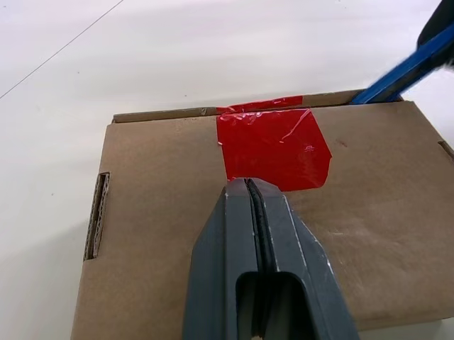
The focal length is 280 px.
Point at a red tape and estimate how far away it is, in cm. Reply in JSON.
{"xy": [273, 147], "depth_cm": 11.3}
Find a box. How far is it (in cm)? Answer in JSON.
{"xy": [164, 206], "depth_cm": 10.3}
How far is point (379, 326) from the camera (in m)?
0.08
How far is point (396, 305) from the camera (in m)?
0.08
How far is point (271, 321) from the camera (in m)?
0.06
